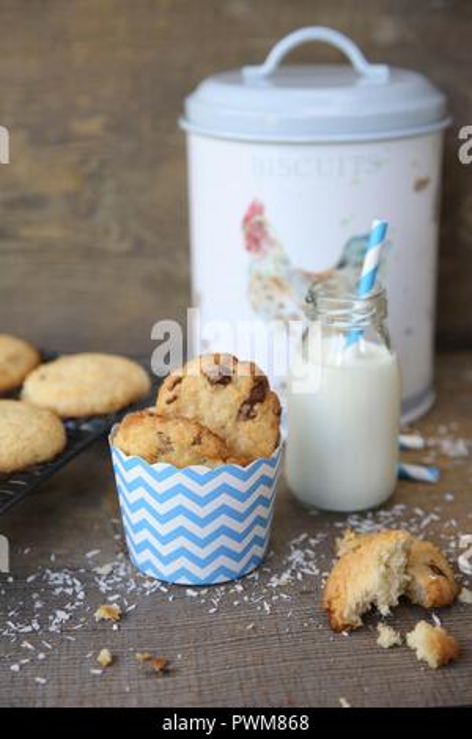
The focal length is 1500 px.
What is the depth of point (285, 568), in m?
0.74
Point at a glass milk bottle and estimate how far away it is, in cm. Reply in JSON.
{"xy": [343, 404], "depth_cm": 78.1}
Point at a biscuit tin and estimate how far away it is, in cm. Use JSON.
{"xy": [313, 194], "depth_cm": 84.1}
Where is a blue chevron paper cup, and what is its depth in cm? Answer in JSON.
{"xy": [195, 518], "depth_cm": 71.5}
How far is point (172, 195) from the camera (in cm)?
100.3
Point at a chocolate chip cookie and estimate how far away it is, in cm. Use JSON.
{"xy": [384, 576], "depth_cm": 69.9}
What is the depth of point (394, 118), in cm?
83.4
